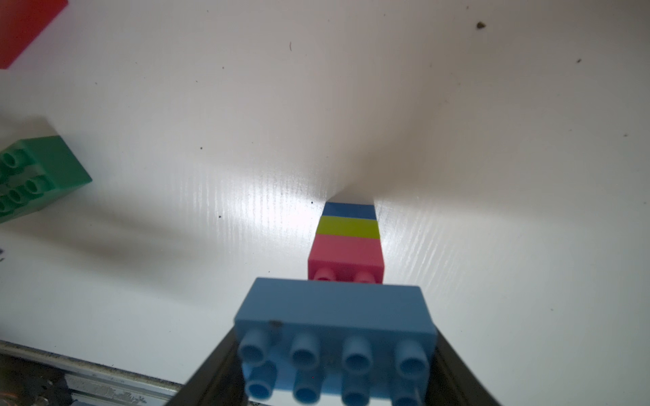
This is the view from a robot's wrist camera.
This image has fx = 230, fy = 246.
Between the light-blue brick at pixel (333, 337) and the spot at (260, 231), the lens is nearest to the light-blue brick at pixel (333, 337).
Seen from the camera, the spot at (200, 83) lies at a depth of 128 mm.
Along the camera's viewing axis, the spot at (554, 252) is 147 mm out.
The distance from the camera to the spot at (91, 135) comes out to 142 mm.
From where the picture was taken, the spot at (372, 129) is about 130 mm away.
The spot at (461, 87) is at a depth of 120 mm.
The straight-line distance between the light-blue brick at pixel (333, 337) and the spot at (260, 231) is 103 mm.
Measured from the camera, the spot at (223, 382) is 71 mm away.
